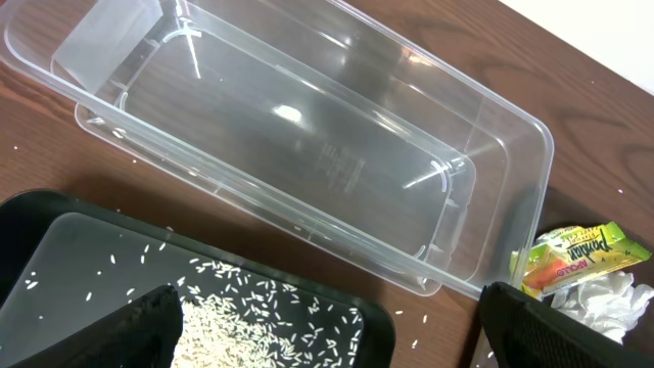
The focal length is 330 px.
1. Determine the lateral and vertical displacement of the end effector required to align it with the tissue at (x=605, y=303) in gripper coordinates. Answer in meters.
Right: 0.250 meters, then down: 0.154 meters.
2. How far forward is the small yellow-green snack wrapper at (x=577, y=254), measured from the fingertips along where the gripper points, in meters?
0.188 meters.
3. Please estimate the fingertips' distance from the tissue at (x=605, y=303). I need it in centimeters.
33.0 centimeters.
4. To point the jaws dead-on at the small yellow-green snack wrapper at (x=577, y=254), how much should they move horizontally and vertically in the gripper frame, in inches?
Right: 9.6 inches, then down: 5.1 inches.
